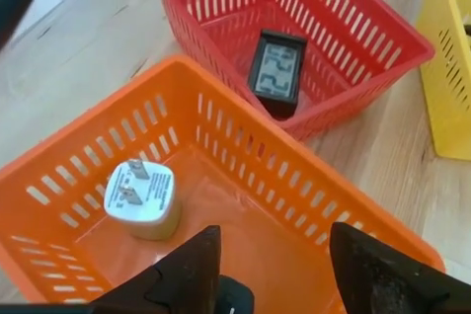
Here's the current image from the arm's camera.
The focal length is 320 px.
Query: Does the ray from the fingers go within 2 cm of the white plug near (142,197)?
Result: No
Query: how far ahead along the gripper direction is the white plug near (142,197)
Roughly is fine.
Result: Around 4 cm forward.
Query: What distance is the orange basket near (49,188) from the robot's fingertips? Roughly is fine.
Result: Something like 11 cm.
